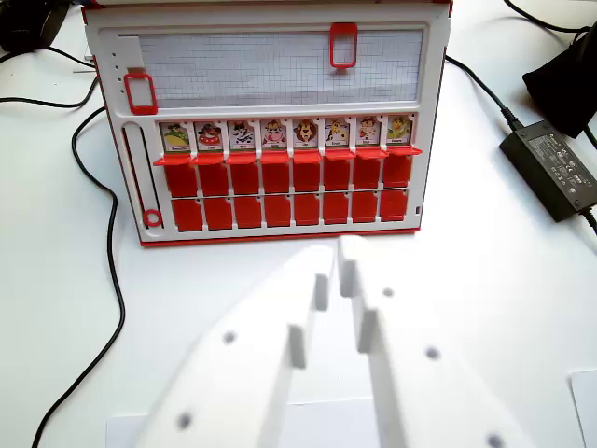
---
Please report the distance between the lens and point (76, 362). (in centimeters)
30.1
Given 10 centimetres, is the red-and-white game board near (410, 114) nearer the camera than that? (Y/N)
N.
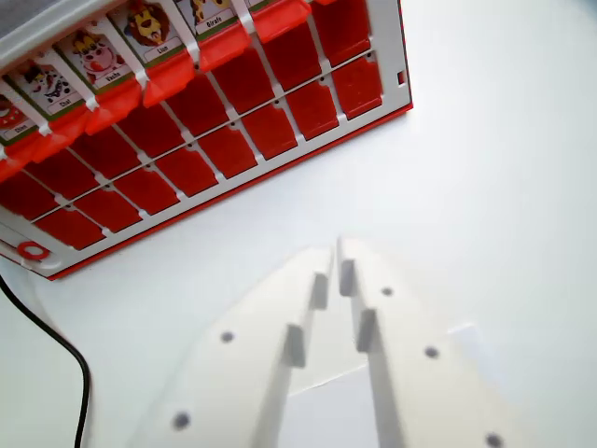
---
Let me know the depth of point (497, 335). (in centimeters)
22.1
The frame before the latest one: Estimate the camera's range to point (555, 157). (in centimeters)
37.5
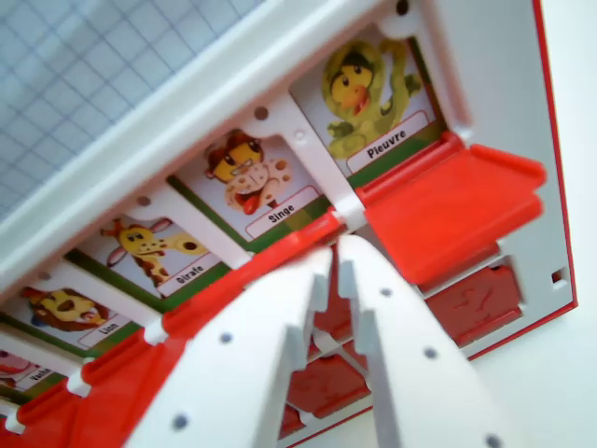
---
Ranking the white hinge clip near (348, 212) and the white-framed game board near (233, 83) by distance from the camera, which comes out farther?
white hinge clip
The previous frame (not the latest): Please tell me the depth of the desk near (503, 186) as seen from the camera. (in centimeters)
21.9
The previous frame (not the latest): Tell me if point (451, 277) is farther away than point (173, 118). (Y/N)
Y.
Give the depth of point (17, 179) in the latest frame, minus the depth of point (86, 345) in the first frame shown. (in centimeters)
-24.6
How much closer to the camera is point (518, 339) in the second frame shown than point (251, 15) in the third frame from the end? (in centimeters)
4.8
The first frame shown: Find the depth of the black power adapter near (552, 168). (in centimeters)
37.0
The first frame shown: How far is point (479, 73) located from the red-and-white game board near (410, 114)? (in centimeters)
24.5
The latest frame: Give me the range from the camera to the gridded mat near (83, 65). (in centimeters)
5.3
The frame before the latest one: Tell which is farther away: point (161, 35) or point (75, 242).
point (75, 242)
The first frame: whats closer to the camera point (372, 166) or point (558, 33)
point (372, 166)
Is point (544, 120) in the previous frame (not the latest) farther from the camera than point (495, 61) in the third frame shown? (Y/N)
Y.
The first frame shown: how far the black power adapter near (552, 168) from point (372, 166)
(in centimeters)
21.9
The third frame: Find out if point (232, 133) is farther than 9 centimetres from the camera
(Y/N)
N.
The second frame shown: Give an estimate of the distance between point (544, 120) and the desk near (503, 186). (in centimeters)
5.1
